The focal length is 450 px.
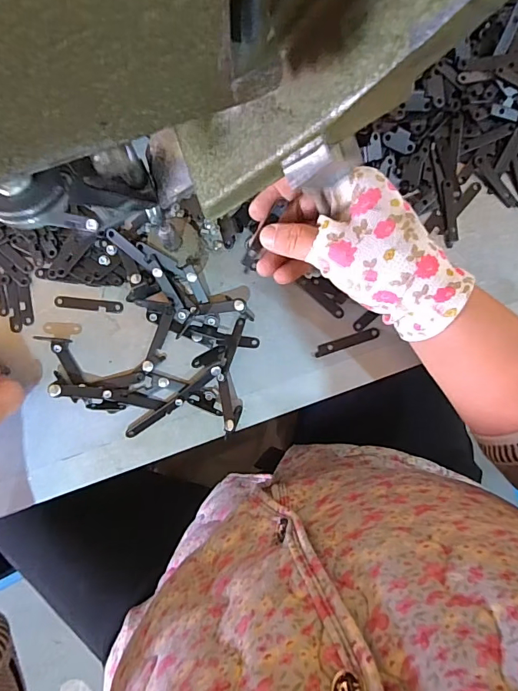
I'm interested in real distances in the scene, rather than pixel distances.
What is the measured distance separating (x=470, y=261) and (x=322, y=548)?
25.0 centimetres

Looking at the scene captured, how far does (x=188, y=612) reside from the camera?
0.892 ft

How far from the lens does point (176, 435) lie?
34.6cm

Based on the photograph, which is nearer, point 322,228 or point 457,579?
point 457,579

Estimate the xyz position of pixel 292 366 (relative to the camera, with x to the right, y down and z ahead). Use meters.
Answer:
(0.027, 0.017, 0.354)

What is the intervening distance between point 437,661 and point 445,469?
312mm

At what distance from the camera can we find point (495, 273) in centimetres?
36.2

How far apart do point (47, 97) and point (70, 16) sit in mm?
20

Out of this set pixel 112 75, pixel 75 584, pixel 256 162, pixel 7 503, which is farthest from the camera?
pixel 75 584

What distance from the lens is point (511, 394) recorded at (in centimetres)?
27.8

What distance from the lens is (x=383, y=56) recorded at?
117 mm

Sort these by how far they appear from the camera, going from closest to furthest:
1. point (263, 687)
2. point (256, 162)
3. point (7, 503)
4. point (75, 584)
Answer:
1. point (256, 162)
2. point (263, 687)
3. point (7, 503)
4. point (75, 584)

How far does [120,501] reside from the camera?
493 millimetres

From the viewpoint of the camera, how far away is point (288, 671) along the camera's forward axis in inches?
8.05

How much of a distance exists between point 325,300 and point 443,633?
0.755 feet

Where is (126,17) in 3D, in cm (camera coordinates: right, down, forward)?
(-2.4, -5.9, 8.0)

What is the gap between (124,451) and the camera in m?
0.35

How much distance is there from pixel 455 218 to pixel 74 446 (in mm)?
354

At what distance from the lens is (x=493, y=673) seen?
174mm

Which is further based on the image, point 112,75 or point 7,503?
point 7,503

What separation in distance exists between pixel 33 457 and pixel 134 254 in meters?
0.17

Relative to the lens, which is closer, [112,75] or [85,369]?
[112,75]

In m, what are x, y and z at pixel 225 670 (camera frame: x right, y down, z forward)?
(-0.017, 0.159, 0.218)
